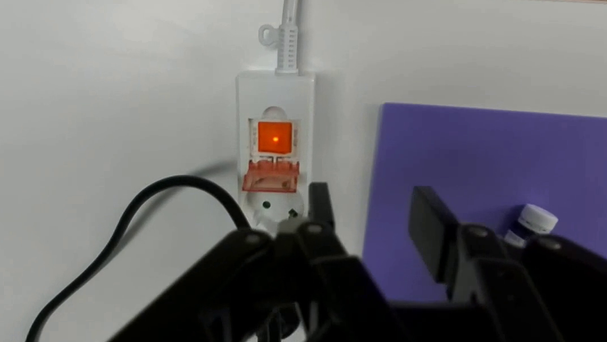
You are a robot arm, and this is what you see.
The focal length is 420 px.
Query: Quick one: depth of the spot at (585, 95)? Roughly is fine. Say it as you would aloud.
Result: Twenty-nine centimetres.
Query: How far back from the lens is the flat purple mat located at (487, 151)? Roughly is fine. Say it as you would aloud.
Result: Thirty centimetres.
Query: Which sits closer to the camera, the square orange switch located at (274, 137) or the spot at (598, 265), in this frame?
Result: The spot at (598, 265).
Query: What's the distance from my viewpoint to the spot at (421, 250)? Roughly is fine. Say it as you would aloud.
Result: Sixteen centimetres.
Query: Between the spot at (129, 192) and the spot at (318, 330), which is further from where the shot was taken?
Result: The spot at (129, 192).
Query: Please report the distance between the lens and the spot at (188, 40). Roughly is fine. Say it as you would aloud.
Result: Twenty-eight centimetres.
